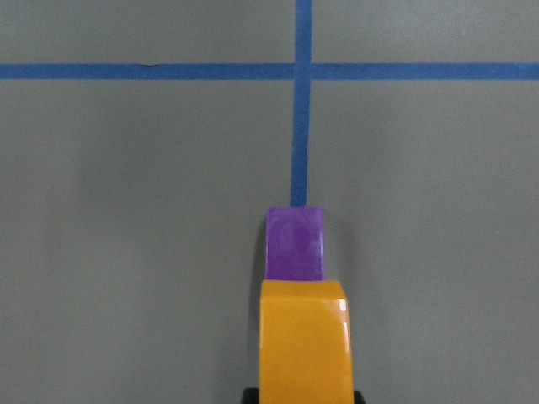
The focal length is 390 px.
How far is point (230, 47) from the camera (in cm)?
23.5
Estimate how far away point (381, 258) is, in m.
0.228
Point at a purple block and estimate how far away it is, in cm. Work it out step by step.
Location: (295, 229)
Edges: (266, 244), (322, 244)
Size in the image = 322 − 266 = 56 px
Actual size ≈ 2.9 cm
Distance = focal length × actual size / size in the image = 390 × 2.9 / 56 = 20.2 cm
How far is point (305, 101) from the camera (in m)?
0.231
